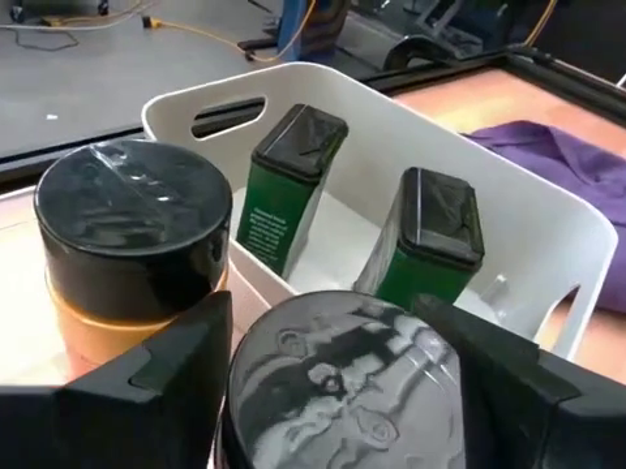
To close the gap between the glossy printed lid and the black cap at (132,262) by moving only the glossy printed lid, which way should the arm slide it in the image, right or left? left
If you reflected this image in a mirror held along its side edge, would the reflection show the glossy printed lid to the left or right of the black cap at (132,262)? left
